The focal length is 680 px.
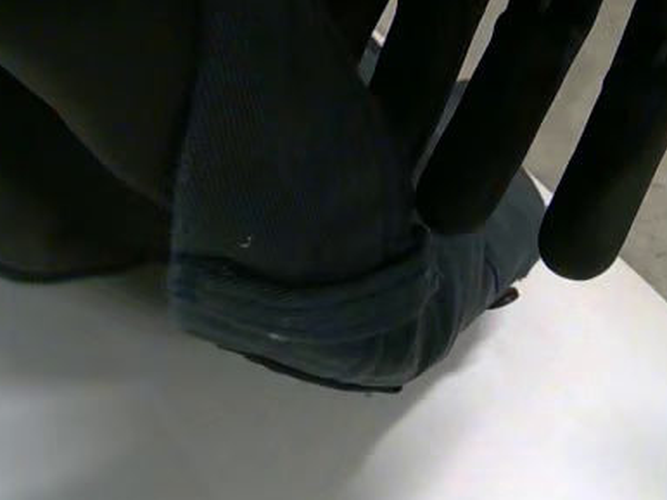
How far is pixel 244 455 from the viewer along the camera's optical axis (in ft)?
0.692

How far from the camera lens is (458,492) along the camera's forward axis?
248 mm

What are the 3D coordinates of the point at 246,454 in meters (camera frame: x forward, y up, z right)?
(0.212, -0.063, -0.027)

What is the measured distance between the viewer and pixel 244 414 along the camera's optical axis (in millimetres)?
223

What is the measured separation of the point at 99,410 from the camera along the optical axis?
7.70 inches

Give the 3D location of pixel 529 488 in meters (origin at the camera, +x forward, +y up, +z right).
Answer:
(0.273, -0.097, 0.080)

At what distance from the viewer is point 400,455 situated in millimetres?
244

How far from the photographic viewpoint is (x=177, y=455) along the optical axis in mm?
199

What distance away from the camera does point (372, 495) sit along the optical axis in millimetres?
225

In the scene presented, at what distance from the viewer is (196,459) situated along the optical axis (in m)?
0.201

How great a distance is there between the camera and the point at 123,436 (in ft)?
0.636
